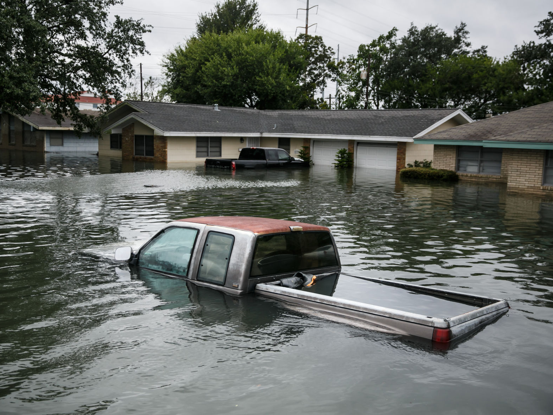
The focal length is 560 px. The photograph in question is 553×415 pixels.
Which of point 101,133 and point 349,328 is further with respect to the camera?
point 101,133

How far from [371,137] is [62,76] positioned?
20.0m

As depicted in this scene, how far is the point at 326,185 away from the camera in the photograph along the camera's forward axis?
26275 millimetres

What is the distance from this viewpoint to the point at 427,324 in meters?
5.96

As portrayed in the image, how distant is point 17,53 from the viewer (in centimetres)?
2888

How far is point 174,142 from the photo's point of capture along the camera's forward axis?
40.2 meters

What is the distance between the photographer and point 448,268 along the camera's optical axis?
10702 millimetres

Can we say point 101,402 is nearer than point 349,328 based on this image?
Yes

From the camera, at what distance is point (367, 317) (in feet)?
20.7

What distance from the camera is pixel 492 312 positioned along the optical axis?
272 inches

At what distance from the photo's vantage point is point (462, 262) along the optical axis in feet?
36.9

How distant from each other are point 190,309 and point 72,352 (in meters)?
1.70

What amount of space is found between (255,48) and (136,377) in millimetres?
54831

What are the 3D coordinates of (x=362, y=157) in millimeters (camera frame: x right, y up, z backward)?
(6164, 3564, -40134)

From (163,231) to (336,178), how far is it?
23115mm

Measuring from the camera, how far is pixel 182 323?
6861 mm

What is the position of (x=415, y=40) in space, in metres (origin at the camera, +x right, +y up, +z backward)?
(17.05, 20.38, -68.65)

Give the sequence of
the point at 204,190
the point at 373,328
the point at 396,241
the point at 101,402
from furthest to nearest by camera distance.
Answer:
the point at 204,190 → the point at 396,241 → the point at 373,328 → the point at 101,402

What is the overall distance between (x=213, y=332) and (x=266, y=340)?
67 cm

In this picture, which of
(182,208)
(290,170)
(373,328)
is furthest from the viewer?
(290,170)

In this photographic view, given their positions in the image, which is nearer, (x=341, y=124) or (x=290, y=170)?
(x=290, y=170)

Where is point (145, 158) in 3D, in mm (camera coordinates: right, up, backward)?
(-9760, 3682, -41507)

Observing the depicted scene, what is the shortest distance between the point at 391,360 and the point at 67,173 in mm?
26841
